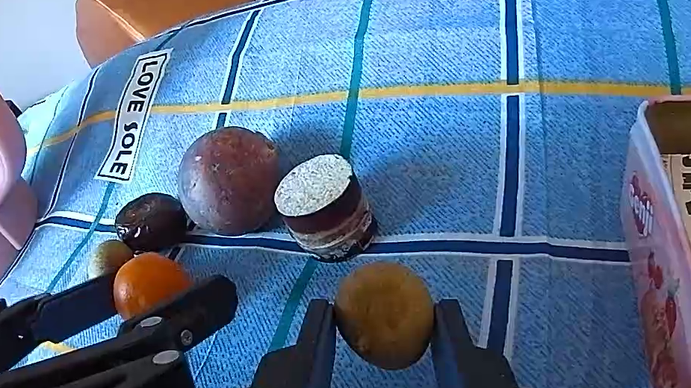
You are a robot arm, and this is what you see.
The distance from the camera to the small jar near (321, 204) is 0.168 m.
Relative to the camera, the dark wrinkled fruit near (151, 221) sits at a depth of 0.205 m.
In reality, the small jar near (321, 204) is 0.031 m wide.
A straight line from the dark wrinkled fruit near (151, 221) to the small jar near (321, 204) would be 0.098 m long.
